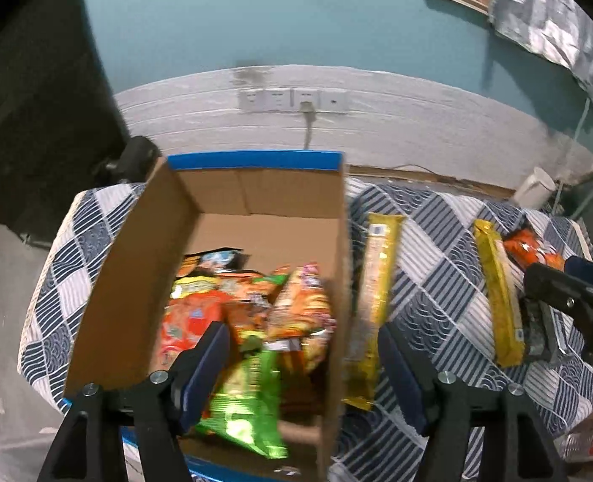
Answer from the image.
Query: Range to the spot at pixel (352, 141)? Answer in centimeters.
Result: 84.5 centimetres.
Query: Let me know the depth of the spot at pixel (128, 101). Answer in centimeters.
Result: 71.7 centimetres.
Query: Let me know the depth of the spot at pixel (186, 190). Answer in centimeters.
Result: 33.6 centimetres.
